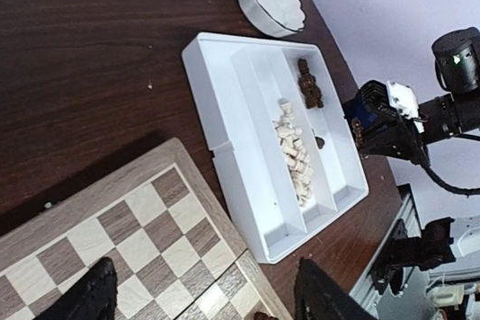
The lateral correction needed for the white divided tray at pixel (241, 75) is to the right.
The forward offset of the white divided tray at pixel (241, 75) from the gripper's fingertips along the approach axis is 33cm.
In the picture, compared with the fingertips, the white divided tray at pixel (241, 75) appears higher.
